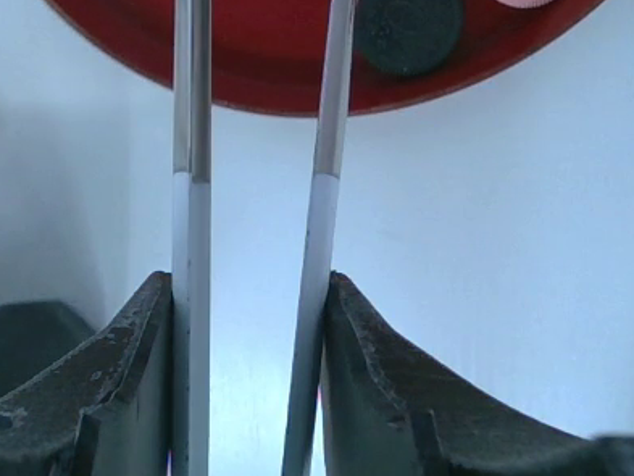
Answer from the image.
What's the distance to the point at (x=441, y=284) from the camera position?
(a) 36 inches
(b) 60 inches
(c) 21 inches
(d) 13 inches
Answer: d
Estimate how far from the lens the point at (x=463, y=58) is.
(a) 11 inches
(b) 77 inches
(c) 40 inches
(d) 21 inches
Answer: a
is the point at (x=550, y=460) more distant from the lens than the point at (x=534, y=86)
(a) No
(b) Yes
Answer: a
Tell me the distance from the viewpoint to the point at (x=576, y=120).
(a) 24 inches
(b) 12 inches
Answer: b
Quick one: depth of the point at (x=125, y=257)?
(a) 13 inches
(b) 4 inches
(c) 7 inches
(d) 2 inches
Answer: a
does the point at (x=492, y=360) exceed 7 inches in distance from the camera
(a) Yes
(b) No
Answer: a
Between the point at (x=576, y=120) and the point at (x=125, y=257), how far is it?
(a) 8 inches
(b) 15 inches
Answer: a
